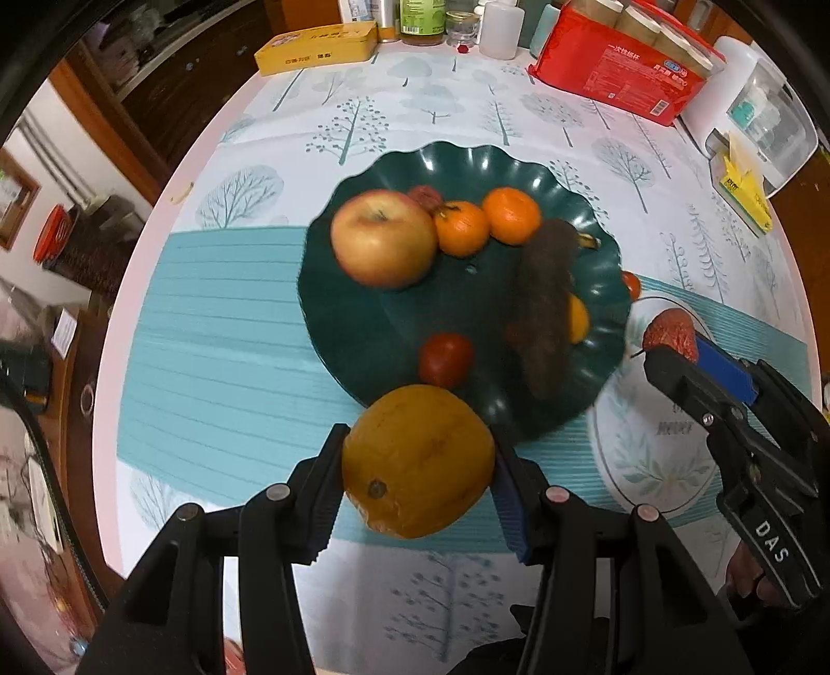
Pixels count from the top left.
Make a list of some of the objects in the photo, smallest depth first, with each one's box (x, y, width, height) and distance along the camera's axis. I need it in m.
1. red yellow apple: [330, 190, 108, 99]; 0.167 m
2. red tomato: [419, 333, 55, 56]; 0.183 m
3. small orange mandarin: [434, 201, 56, 57]; 0.194 m
4. small orange mandarin: [482, 187, 60, 59]; 0.199 m
5. dark green scalloped plate: [298, 142, 333, 298]; 0.205 m
6. red tomato: [621, 271, 21, 30]; 0.209 m

